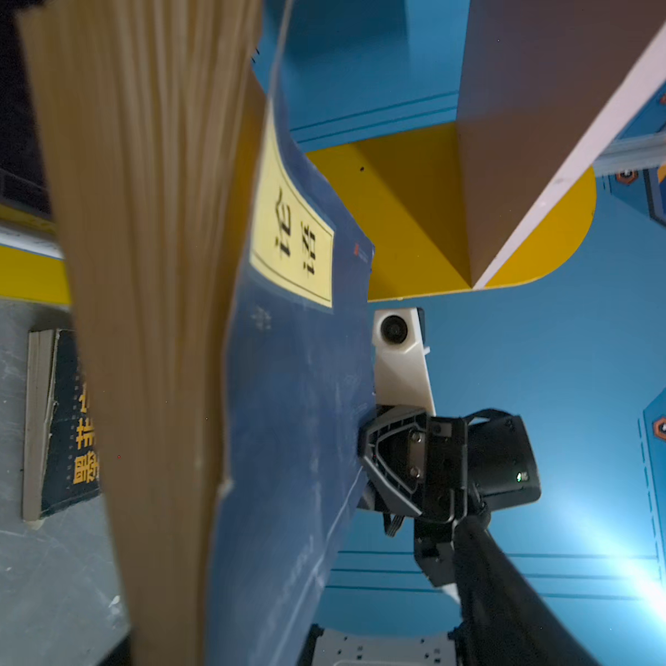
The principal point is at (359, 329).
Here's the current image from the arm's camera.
Could you estimate how far the yellow label is from the gripper's fingertips in each direction? Please give signed x, y, z in m, where the axes are x right, y down, z forward. -0.016, -0.077, 0.021
Please provide the camera-relative position of the book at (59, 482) as an (x, y, z) triple in m, using the convention x right, y down, z forward. -0.249, 0.126, 0.323
